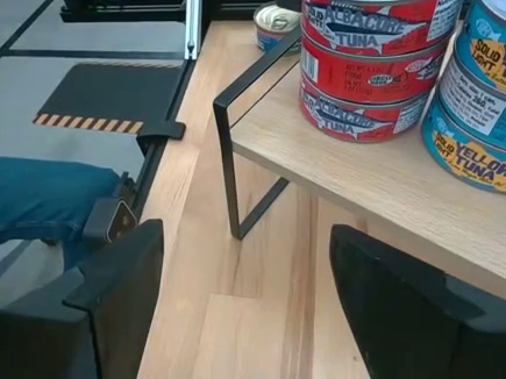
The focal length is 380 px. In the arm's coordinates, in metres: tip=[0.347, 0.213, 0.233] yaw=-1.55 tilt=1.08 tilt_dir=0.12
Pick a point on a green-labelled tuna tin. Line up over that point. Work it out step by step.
Green-labelled tuna tin: pixel (501, 171)
Spot straight below the gripper: below the picture
Gap right in the picture ≈ 0.129 m
Gap up in the picture ≈ 0.072 m
Picture right, in the arm's axes = (cos(yaw), sin(yaw)) = (cos(-1.55), sin(-1.55)) = (0.021, -1.000)
Picture up, in the arm's axes = (-sin(yaw), cos(yaw)) = (1.000, 0.021)
Move = gap right × picture right + gap up × picture up = 0.129 × (0.021, -1.000) + 0.072 × (1.000, 0.021) = (0.075, -0.127) m
New position = tip + move = (0.347, 0.213) + (0.075, -0.127) = (0.422, 0.086) m
Length of the move = √(0.075² + (-0.127)²) = 0.147 m
Lined up before the move (within 0.02 m)? 0.147 ≥ 0.02, so no
